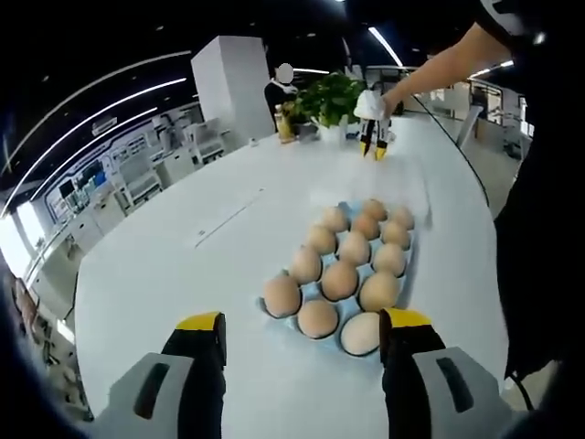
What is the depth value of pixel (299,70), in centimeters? around 336.2 cm
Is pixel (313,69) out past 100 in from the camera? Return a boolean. true
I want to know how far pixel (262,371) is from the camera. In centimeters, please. around 16.1 cm
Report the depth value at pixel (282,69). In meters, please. around 1.462 m
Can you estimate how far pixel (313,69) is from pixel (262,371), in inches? around 192.9 in
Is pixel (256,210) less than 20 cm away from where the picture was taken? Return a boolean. false
